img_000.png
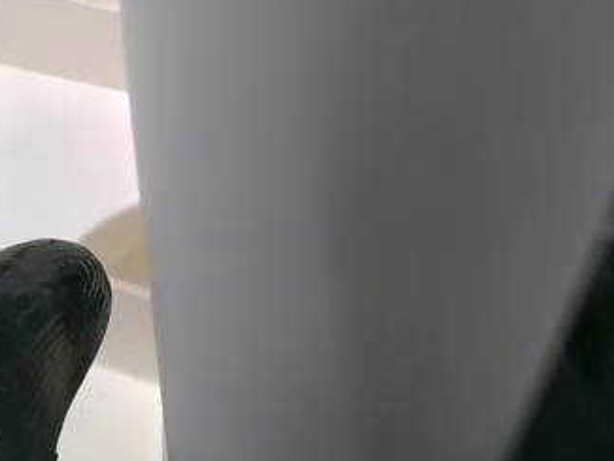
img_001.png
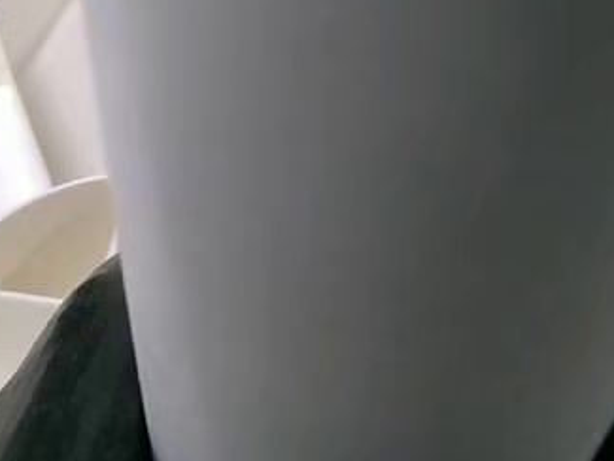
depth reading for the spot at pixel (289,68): 4.8 cm.
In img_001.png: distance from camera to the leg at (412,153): 4.9 cm.
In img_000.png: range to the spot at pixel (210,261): 6.6 cm.
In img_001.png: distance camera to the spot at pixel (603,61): 4.5 cm.
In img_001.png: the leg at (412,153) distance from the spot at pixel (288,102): 0.9 cm.
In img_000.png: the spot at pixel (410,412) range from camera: 6.9 cm.
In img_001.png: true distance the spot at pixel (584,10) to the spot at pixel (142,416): 4.4 cm.
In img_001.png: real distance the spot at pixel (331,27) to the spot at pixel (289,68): 0.4 cm.
